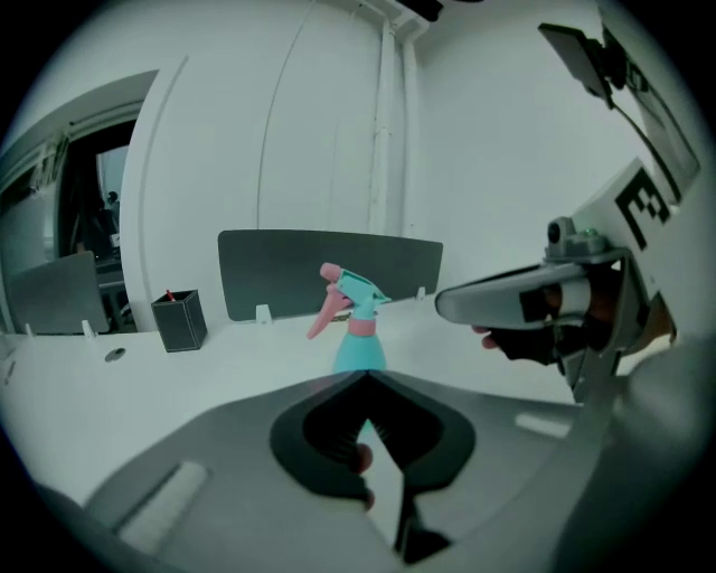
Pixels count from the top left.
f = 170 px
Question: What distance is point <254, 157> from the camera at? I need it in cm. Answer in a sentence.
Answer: In camera coordinates, point <254, 157> has a depth of 47.5 centimeters.

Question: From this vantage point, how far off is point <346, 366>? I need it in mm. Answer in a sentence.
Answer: In this image, the depth of point <346, 366> is roughly 168 millimeters.

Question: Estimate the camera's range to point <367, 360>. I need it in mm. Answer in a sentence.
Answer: Looking through the camera, point <367, 360> is about 166 millimeters away.

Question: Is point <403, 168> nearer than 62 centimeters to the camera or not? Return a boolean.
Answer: false

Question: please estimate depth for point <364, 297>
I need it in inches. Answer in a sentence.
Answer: Point <364, 297> appears at a camera distance of 6.8 inches.

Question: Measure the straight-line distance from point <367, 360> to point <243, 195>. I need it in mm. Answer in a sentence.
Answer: Point <243, 195> lies at a distance from point <367, 360> of about 683 millimeters.

